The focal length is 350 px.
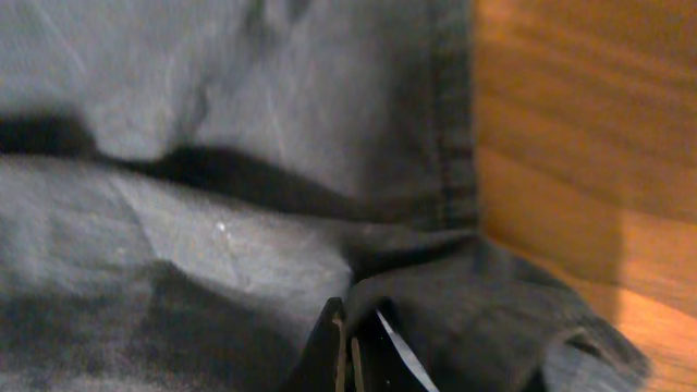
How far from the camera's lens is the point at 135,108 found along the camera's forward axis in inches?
4.30

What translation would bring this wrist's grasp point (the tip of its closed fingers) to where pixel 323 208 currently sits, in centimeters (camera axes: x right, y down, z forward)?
(-0.7, -3.0, 2.1)

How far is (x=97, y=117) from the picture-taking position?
112 millimetres

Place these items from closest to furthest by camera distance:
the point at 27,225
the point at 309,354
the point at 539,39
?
1. the point at 309,354
2. the point at 539,39
3. the point at 27,225

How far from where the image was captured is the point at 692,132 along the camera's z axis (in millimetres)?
102

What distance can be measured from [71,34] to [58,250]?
7.4 centimetres

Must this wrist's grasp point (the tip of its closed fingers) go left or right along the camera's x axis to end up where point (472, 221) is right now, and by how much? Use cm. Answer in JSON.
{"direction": "right", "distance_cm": 4.1}

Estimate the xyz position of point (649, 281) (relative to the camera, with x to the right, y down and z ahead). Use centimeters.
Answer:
(10.0, 2.9, 11.5)

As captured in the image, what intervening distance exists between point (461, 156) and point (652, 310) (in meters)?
0.09

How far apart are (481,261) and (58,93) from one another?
5.75 inches

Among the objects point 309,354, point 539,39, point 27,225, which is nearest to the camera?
point 309,354

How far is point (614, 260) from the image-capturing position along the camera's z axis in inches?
4.48

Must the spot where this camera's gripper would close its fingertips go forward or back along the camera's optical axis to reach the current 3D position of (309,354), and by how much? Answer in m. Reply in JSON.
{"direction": "back", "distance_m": 0.032}

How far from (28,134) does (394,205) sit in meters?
0.12

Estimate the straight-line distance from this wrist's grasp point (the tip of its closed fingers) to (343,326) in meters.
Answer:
0.02

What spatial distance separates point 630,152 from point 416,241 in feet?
0.23

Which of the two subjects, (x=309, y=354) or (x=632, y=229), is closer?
(x=309, y=354)

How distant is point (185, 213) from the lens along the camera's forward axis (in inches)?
4.56

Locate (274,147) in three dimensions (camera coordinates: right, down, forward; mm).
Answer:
(-22, -15, 111)

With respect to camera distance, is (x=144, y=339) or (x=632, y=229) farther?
(x=144, y=339)

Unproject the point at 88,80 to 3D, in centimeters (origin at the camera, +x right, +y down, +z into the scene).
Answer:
(-8.0, -3.6, 10.9)

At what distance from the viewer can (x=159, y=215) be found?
117mm

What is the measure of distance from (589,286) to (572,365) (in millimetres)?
29

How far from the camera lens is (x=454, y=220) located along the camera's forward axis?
113mm

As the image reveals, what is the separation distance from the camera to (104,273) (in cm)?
12.6

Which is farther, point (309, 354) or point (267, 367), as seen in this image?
point (267, 367)

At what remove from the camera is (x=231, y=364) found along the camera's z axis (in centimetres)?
13.2
